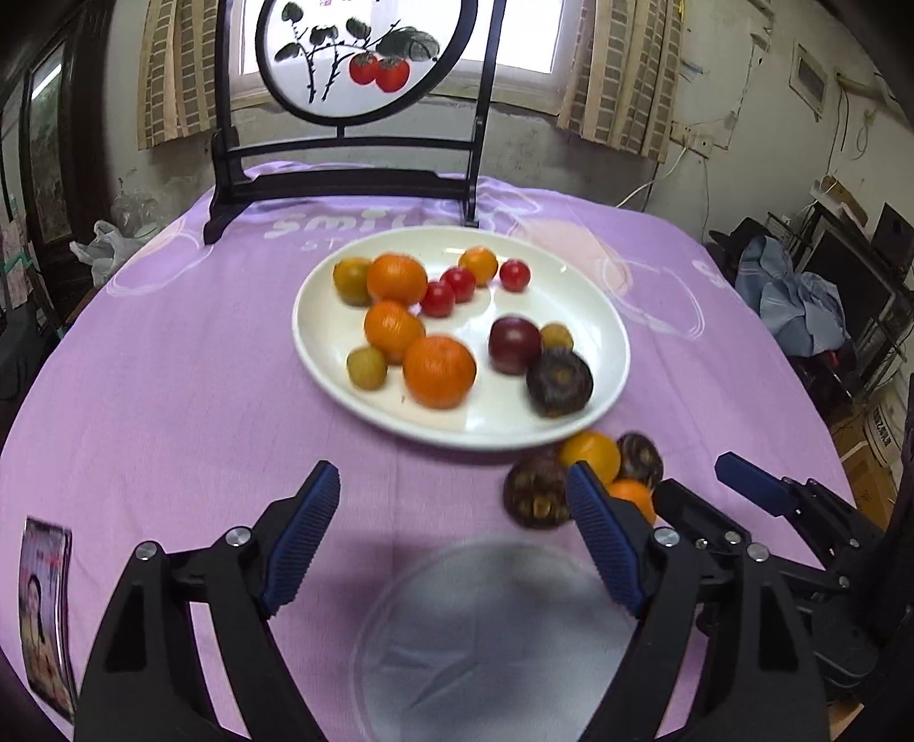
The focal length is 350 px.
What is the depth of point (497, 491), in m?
0.193
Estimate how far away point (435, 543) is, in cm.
17.0
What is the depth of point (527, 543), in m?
0.173
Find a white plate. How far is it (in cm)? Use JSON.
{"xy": [496, 418], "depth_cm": 22.1}
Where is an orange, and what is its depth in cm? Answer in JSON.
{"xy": [439, 367], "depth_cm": 20.0}
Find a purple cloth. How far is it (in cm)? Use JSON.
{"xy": [176, 410], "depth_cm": 19.4}
